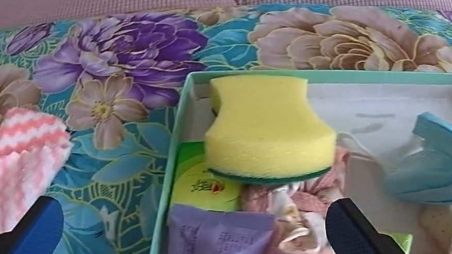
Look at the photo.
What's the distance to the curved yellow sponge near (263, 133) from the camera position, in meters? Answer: 0.174 meters.
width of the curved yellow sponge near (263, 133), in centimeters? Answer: 7.4 centimeters.
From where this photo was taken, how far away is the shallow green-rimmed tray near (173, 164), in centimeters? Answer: 21.3 centimeters.
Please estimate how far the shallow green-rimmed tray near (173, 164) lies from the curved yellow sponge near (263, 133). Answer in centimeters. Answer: 7.0 centimeters.
